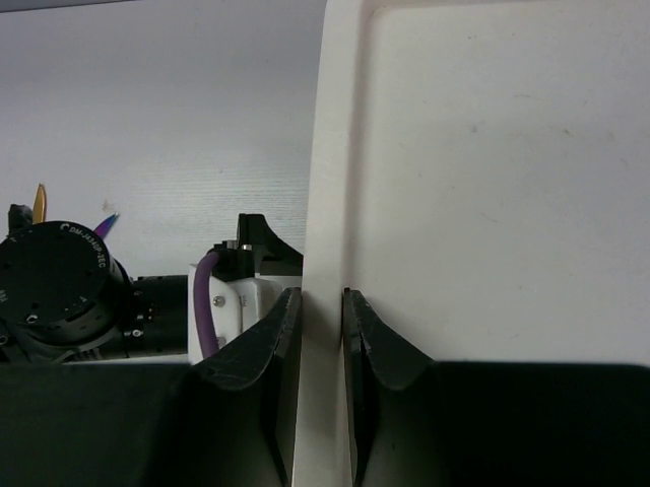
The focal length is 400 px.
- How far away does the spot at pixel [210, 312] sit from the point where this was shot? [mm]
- I'd estimate 184 mm.
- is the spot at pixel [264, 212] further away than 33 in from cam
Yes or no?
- no
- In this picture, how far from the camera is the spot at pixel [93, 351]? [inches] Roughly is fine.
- Somewhere near 9 in.
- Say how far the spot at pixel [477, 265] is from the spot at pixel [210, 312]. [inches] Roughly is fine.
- I'd say 5 in.
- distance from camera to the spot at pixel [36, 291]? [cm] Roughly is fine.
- About 19 cm from the camera.
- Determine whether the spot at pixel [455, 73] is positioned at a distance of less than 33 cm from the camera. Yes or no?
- yes
